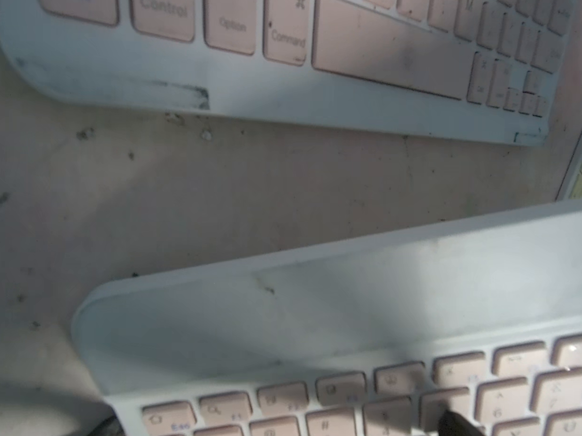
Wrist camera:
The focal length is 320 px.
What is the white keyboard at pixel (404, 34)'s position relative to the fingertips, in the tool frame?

Right: 42 mm, up: 97 mm, forward: 65 mm.

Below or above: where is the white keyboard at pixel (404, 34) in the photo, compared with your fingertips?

Above.

